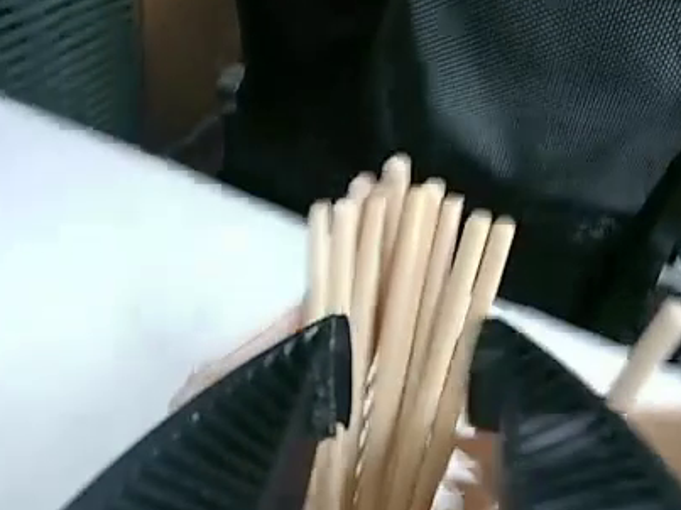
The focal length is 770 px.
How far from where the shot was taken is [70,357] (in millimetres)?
354

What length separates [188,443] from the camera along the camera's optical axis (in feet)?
0.329

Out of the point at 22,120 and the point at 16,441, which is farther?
the point at 22,120

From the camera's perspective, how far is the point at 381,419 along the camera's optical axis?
0.162m

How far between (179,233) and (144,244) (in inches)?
0.79

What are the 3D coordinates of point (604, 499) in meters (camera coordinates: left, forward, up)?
(-0.030, 0.088, -0.028)

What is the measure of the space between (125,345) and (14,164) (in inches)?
5.75

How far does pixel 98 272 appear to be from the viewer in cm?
39.2

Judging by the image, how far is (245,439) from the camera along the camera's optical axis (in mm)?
102

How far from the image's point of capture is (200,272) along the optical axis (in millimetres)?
403

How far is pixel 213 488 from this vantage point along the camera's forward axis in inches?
3.63

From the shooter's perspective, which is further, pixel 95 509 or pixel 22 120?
pixel 22 120

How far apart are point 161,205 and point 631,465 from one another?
370mm

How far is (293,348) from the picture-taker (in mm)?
125

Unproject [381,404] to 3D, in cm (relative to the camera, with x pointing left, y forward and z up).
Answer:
(-0.9, 16.2, -3.1)

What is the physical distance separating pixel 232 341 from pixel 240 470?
28.2 cm
